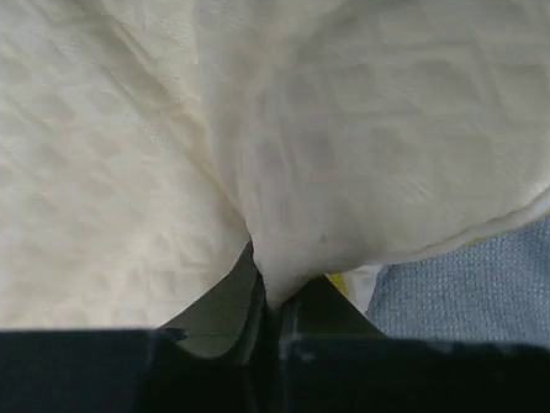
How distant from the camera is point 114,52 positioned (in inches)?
6.53

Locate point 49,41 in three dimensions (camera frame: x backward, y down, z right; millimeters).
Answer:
(-166, -56, -76)

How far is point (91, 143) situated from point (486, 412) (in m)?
0.17

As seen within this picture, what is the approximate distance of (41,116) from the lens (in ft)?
0.56

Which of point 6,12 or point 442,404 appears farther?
point 6,12

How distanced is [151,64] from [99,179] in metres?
0.04

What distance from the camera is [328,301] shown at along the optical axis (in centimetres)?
9.2

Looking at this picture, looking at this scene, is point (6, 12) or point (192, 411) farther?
point (6, 12)

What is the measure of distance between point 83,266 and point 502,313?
0.577 feet

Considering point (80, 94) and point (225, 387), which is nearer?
point (225, 387)

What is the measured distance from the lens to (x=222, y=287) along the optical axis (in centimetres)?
10.0

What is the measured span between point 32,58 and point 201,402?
0.512 feet

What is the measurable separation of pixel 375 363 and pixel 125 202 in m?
0.16

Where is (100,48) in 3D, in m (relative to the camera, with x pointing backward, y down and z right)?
(-0.165, -0.053, -0.059)

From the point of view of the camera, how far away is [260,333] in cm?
8.0

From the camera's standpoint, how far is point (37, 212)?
7.17 inches

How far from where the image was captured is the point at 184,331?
78mm

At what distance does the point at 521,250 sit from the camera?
0.21m

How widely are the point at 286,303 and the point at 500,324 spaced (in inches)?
6.12

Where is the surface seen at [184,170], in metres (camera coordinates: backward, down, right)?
(-0.172, -0.013, -0.032)

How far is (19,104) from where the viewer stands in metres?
0.17
